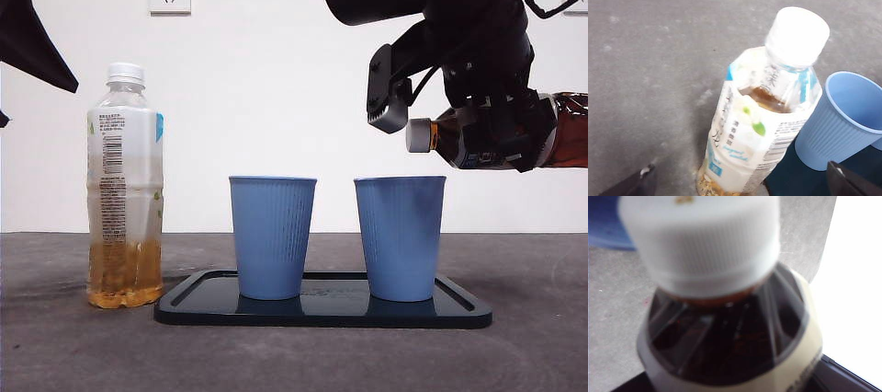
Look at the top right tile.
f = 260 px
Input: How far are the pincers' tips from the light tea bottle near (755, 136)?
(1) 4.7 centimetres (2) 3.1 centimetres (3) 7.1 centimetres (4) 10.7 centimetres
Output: 1
